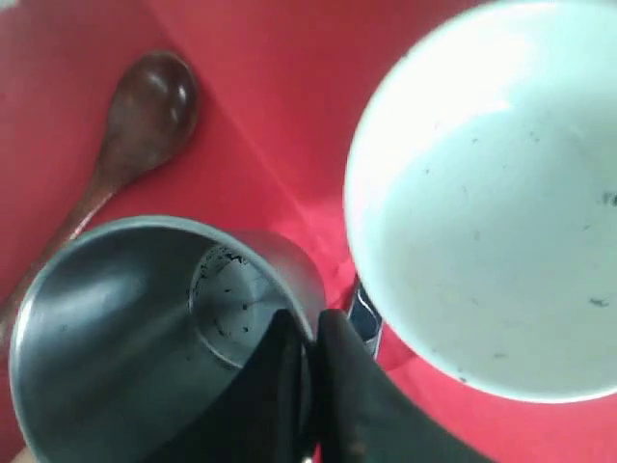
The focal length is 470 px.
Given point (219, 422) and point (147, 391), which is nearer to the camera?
point (219, 422)

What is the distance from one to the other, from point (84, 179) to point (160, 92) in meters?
0.057

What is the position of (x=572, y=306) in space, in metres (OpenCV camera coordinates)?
(0.104, 0.037, 0.188)

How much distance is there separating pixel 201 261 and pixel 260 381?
78 millimetres

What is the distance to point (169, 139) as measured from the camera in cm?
21.6

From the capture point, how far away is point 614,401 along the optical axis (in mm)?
201

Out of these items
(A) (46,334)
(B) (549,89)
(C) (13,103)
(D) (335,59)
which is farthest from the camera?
(C) (13,103)

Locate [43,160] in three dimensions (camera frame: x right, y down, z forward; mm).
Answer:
(-126, -25, 231)

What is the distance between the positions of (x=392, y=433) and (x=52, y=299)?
0.085 metres

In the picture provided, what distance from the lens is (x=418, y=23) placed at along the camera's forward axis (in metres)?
0.207

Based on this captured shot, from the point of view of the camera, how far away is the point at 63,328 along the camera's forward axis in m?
0.116

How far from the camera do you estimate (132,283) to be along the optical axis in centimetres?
13.2

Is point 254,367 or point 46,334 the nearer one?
point 254,367

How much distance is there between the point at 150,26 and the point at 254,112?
64 millimetres

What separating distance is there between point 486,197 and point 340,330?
12.7 centimetres

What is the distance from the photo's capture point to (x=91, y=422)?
0.117 metres

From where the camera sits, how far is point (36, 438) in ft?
0.346

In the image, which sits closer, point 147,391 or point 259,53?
point 147,391

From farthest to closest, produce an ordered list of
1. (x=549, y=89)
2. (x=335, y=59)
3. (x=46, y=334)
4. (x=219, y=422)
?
(x=335, y=59)
(x=549, y=89)
(x=46, y=334)
(x=219, y=422)

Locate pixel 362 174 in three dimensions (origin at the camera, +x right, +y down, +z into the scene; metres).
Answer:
(0.019, -0.014, 0.166)

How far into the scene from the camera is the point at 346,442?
0.212ft

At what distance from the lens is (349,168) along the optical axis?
16.3 centimetres

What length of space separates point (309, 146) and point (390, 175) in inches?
1.65
